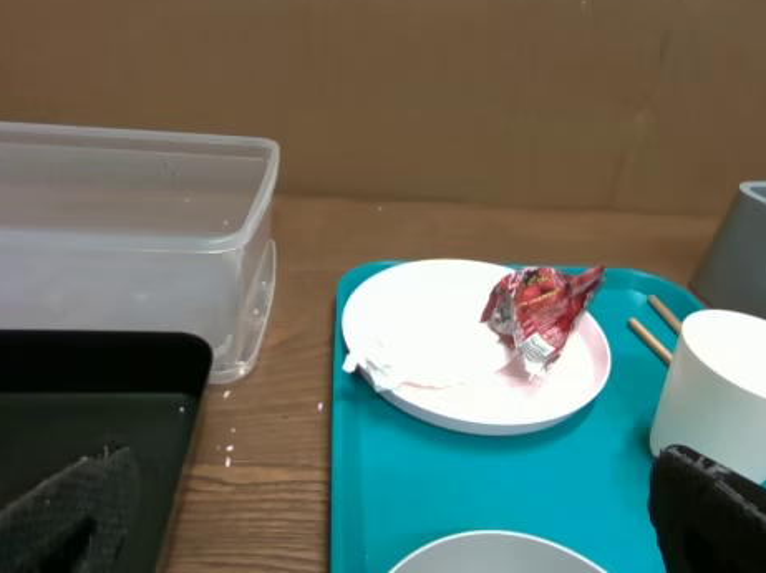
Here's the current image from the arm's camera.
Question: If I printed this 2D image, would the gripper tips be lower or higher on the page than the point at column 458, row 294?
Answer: In the 2D image, the gripper tips appear lower than the point at column 458, row 294.

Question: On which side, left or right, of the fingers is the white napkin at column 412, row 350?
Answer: Going by the photo, right.

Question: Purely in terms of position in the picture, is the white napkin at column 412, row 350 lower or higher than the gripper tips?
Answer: In the picture, the white napkin at column 412, row 350 appears higher than the gripper tips.

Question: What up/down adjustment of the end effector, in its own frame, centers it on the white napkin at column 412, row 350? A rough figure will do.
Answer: Move the gripper 6 inches down.

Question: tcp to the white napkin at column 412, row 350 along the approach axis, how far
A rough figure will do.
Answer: The white napkin at column 412, row 350 is 10 inches ahead.

